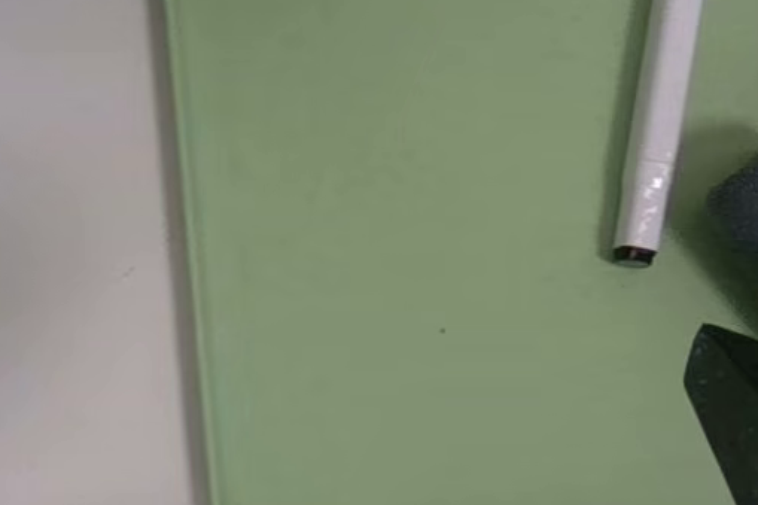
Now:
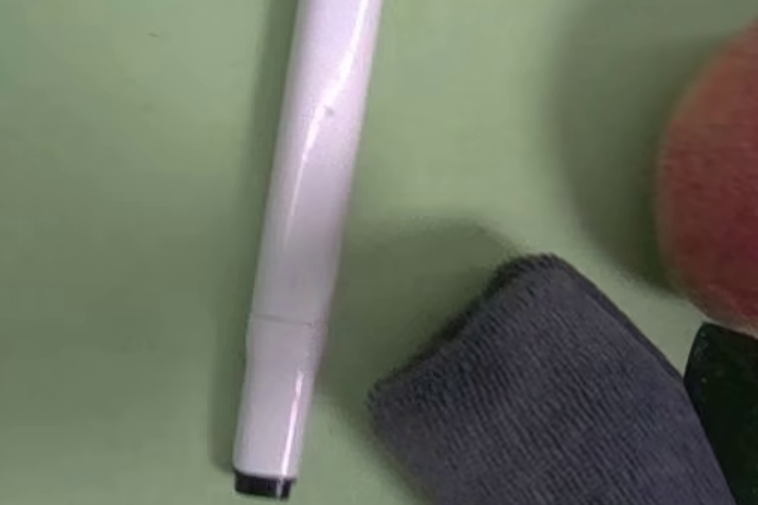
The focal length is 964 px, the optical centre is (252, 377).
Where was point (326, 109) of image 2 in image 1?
[675, 49]
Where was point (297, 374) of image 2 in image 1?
[659, 191]
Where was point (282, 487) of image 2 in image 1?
[649, 256]
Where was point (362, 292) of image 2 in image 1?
[682, 160]
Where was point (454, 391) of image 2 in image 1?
out of view
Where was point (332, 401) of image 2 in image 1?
[666, 221]
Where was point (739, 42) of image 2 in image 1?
out of view
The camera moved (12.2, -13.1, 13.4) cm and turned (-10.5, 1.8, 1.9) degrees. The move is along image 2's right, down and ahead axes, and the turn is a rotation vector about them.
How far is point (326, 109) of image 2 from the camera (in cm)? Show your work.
Same point in image 1: (675, 49)
Lens distortion: small
Without the rotation = (675, 49) rotated by (10.5, -1.8, -1.9) degrees = (659, -172)
Parallax in x = 659 - 326 = 333 px
Pixels from centre = 659 - 252 = 407 px
Depth = (focal length * move right - pixels from centre * move ahead) / parallax = (964 * 12.2 - 407 * 13.4) / 333 = (11760.8 - 5453.8) / 333 = 6307 / 333 = 18.9 cm
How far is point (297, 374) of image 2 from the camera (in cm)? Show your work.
Same point in image 1: (659, 191)
Lens distortion: small
Without the rotation = (659, 191) rotated by (10.5, -1.8, -1.9) degrees = (636, -11)
Parallax in y = -11 - 374 = -385 px
Pixels from centre = -11 - 377 = -388 px
Depth = (focal length * move down - pixels from centre * move ahead) / parallax = (964 * (-13.1) - (-388) * 13.4) / (-385) = (-12628.4 - (-5199.2)) / (-385) = -7429.2 / (-385) = 19.3 cm
